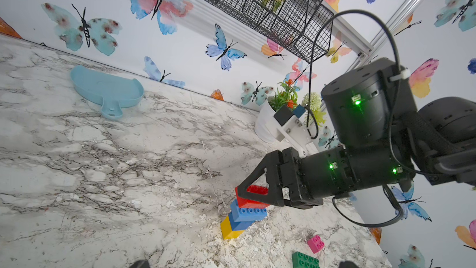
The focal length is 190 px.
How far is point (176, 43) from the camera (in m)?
0.596
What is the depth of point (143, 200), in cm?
36.0
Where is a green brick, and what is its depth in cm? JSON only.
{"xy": [306, 264], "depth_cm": 43.0}
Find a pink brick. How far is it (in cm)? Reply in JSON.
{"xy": [315, 243], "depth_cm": 48.5}
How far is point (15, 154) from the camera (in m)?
0.306
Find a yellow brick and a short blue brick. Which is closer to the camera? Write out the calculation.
Yellow brick: at (229, 233), depth: about 36.9 cm
Short blue brick: at (242, 214), depth: about 31.1 cm
Compare the depths: 31.1 < 36.9
Answer: short blue brick
